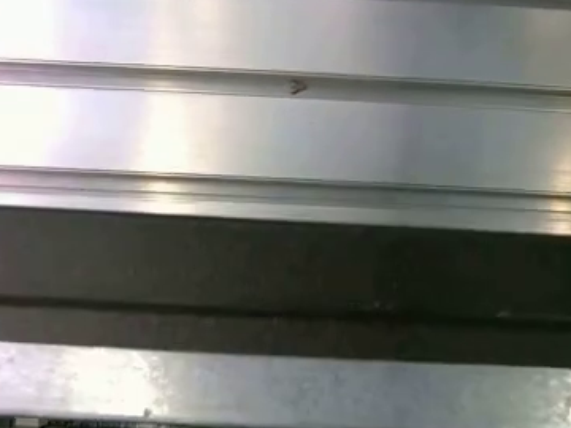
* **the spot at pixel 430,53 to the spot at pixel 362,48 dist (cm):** 2.5
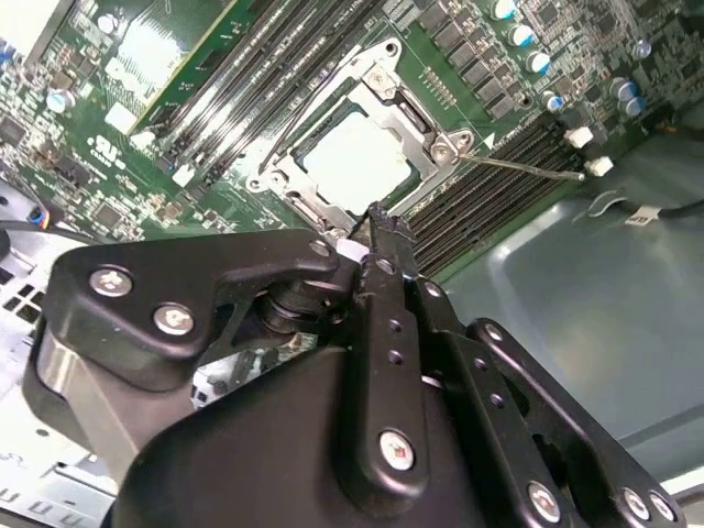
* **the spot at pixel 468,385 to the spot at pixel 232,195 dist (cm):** 18.1
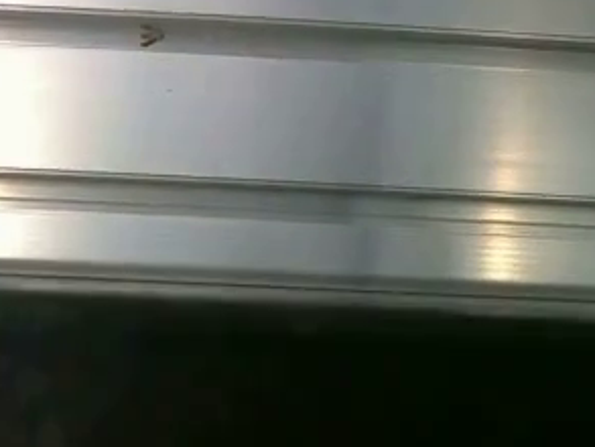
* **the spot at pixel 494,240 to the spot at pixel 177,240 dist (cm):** 7.9
